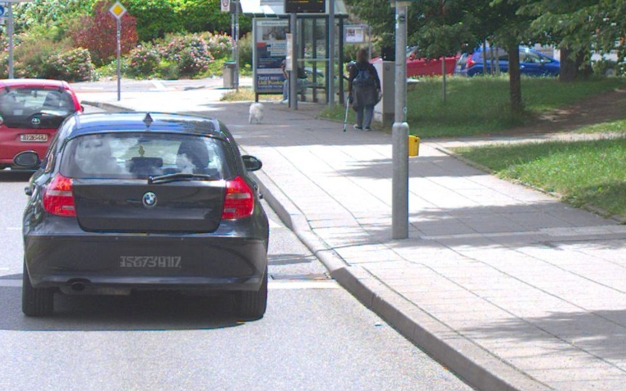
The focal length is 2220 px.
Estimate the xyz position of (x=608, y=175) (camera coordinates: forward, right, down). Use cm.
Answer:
(2706, 358, -25)

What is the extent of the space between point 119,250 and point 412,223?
9.43 meters

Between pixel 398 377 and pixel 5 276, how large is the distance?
6.42m

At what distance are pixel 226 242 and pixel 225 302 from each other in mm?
571

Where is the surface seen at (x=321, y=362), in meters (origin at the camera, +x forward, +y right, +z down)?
(13.42, 0.05, 1.00)

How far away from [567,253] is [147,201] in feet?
20.9

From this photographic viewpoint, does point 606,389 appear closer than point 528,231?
Yes

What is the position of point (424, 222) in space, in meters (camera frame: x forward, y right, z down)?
(21.49, 1.07, 0.26)

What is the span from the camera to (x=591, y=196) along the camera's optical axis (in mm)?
25255

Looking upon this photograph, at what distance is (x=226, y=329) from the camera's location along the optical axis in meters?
15.0

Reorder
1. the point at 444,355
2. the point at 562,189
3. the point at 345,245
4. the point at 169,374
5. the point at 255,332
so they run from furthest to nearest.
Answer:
the point at 562,189 → the point at 345,245 → the point at 255,332 → the point at 444,355 → the point at 169,374

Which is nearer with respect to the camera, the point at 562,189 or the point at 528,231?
the point at 528,231

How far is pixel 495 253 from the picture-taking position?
20.2m

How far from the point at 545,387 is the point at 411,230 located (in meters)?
11.0

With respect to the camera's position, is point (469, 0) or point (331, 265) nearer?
point (331, 265)

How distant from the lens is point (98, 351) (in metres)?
13.8

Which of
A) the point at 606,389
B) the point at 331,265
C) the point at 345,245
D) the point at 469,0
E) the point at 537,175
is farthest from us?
the point at 469,0

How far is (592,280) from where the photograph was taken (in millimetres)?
16946

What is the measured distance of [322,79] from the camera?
193 feet

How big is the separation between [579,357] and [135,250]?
10.4ft

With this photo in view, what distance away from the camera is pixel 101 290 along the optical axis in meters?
14.3

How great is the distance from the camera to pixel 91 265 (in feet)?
47.1

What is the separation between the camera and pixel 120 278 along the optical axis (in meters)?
14.4
